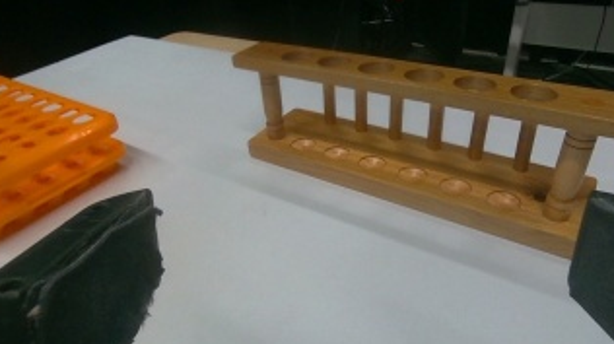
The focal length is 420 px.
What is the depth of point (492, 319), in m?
0.209
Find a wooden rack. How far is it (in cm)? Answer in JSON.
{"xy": [519, 199], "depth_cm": 25.8}
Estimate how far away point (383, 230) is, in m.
0.266
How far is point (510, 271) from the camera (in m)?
0.232
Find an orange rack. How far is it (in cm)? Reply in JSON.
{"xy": [28, 142], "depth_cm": 29.7}
